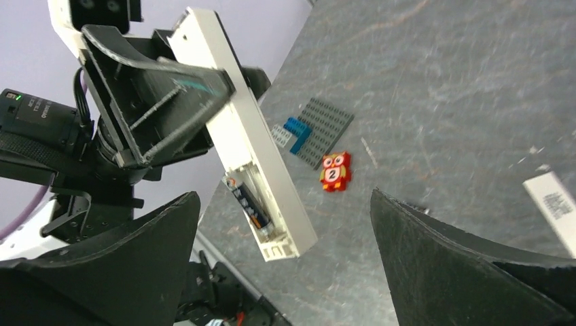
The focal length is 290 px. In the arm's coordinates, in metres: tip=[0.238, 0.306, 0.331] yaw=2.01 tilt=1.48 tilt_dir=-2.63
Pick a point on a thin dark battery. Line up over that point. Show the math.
Thin dark battery: pixel (261, 220)
Spot straight below the gripper: (449, 286)
Offset right in the picture ≈ -0.028 m
Offset up in the picture ≈ -0.001 m
Picture right, in the arm's axes = (cos(yaw), sin(yaw)) = (cos(2.01), sin(2.01)) = (-0.425, 0.905)
Picture up, in the arm's axes = (-sin(yaw), cos(yaw)) = (-0.905, -0.425)
Move = offset right · picture right + offset up · picture up = -0.028 · (-0.425, 0.905) + (-0.001) · (-0.905, -0.425) = (0.013, -0.025) m
Target = tip + move = (0.238, 0.306) + (0.013, -0.025) = (0.251, 0.281) m
Length of the move = √(0.013² + (-0.025)²) = 0.028 m
Lined up to begin with (within 0.02 m)? 0.028 ≥ 0.02, so no
